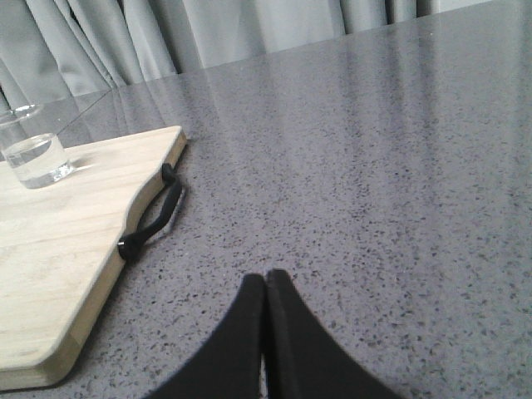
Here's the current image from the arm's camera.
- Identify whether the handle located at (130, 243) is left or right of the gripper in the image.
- left
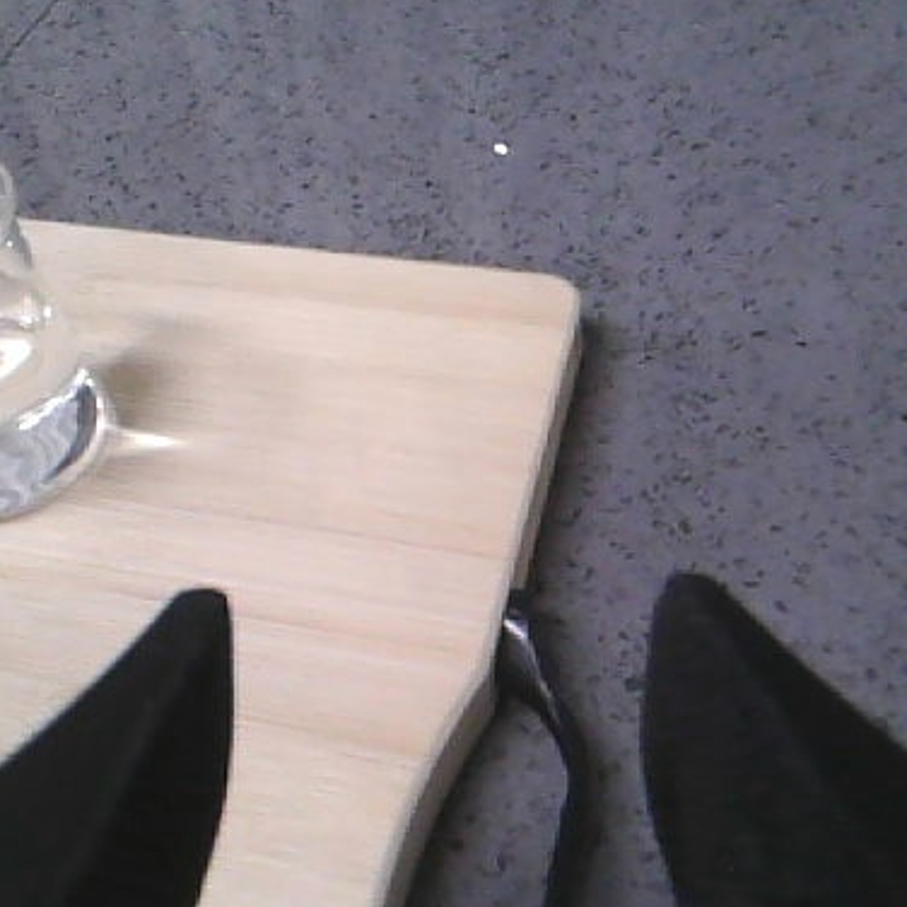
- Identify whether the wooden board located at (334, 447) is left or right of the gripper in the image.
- left
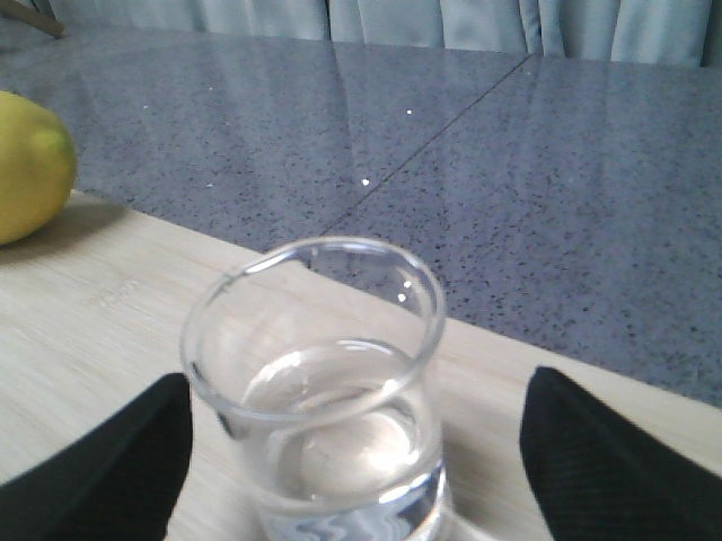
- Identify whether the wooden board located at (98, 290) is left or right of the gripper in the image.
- left
